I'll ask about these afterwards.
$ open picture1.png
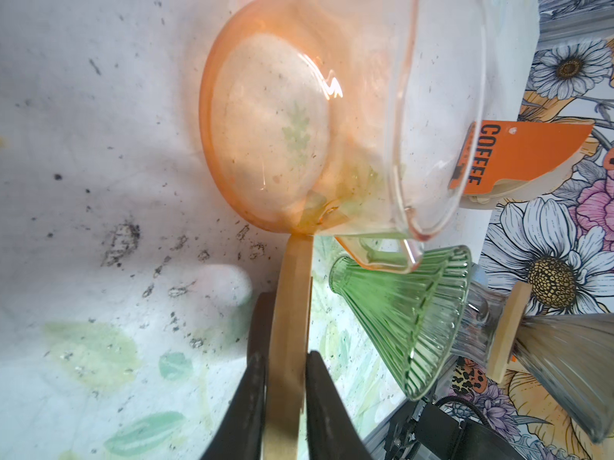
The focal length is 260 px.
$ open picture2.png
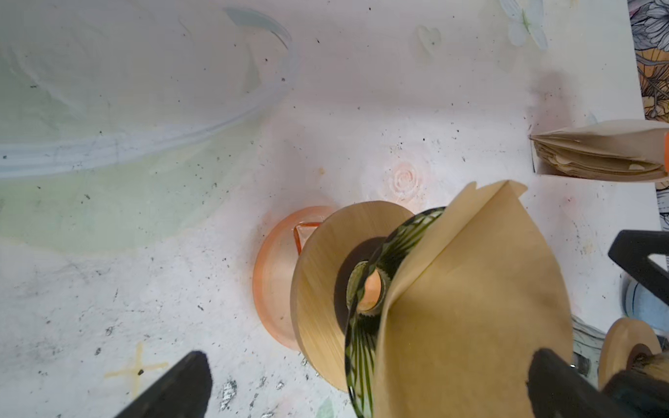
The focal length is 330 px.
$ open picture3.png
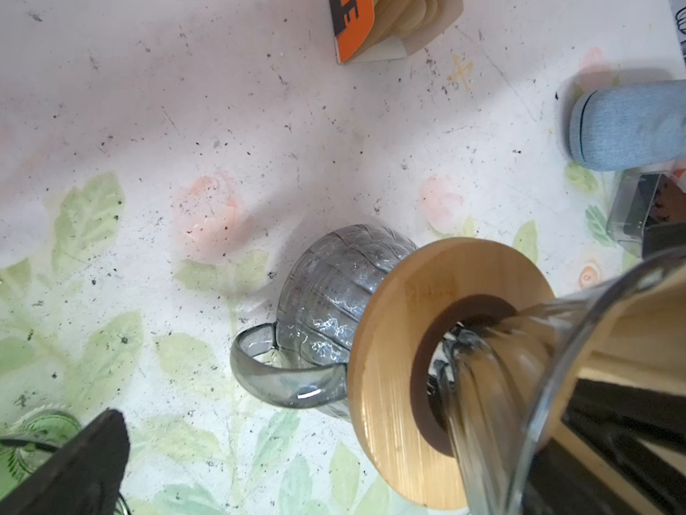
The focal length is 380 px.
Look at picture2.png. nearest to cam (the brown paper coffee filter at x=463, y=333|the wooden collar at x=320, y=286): the brown paper coffee filter
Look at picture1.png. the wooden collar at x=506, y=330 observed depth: 10.0 inches
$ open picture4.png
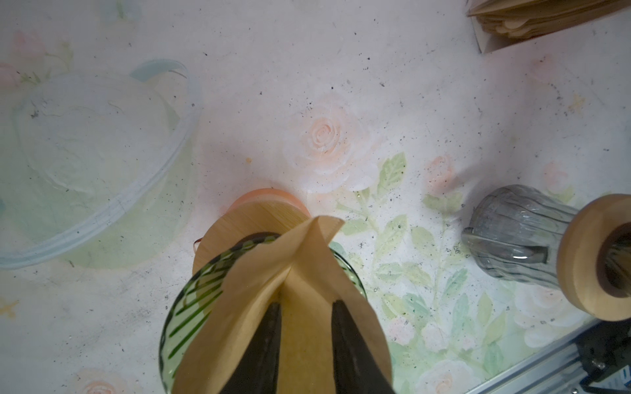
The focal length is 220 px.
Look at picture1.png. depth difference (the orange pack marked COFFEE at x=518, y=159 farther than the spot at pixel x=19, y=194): 11.0 inches
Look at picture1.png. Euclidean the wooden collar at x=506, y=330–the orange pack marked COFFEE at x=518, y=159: 8.6 inches
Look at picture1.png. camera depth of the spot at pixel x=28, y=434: 3.6 inches
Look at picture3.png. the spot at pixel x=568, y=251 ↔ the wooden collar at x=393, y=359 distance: 10.3 inches
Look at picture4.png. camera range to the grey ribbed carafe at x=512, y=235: 8.5 inches
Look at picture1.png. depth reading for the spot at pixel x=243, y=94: 4.9 inches
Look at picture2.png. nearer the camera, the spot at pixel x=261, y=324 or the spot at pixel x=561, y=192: the spot at pixel x=261, y=324
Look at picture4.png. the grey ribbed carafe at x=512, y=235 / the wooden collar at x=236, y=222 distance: 10.1 inches
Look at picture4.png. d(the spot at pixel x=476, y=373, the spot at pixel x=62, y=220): 21.2 inches
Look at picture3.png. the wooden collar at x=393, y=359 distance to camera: 5.6 inches
